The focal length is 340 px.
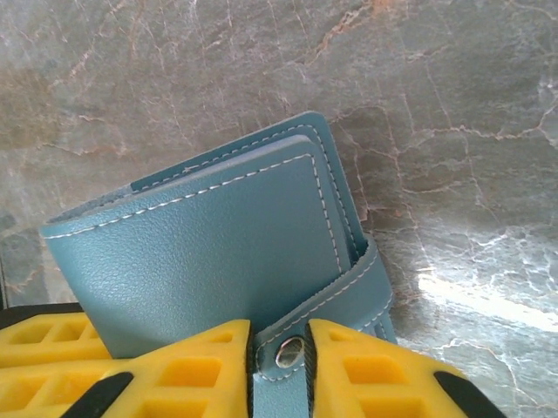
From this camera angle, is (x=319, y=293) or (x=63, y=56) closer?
(x=319, y=293)

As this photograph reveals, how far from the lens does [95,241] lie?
0.081 metres

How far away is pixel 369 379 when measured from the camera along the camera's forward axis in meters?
0.072

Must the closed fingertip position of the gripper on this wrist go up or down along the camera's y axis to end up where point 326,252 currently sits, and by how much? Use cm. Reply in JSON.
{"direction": "up", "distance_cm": 2.2}

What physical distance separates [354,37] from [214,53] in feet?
0.198

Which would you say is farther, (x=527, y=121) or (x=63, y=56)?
(x=63, y=56)

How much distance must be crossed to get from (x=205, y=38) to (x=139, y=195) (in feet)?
0.299

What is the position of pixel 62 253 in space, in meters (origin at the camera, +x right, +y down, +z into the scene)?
(-0.054, 0.012, 0.082)

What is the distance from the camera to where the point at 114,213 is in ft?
0.264

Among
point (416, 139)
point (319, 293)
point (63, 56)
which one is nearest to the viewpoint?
point (319, 293)

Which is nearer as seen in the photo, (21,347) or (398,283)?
(21,347)

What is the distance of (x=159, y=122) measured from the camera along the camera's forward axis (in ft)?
0.558

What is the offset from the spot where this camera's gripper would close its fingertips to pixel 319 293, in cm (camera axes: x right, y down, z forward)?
(1.0, -1.1, -0.1)

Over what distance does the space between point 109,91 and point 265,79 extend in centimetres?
10.0

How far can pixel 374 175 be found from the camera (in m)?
0.123

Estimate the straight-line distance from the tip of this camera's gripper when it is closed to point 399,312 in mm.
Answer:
62

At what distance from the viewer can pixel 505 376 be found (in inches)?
4.76

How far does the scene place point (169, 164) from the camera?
176mm

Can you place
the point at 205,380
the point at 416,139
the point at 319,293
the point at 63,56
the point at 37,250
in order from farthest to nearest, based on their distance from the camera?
the point at 37,250, the point at 63,56, the point at 416,139, the point at 319,293, the point at 205,380

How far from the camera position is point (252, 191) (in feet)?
0.278

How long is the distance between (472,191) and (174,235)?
9.2cm

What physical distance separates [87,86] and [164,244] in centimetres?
15.5

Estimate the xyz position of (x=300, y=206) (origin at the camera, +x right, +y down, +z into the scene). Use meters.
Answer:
(0.005, 0.000, 0.089)

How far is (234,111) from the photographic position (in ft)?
0.477

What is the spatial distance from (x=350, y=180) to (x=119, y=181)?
0.469ft

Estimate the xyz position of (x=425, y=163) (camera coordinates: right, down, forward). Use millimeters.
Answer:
(48, -14, 113)

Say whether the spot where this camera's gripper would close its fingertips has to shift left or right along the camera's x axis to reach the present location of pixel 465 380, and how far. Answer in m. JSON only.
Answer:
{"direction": "right", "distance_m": 0.032}
